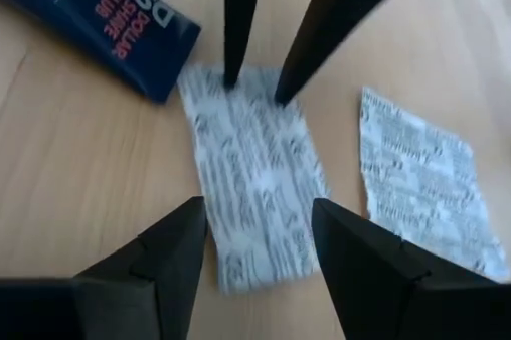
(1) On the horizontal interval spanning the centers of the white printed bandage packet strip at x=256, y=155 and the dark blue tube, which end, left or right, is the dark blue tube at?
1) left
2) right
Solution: 1
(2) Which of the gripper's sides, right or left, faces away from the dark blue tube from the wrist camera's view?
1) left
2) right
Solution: 2
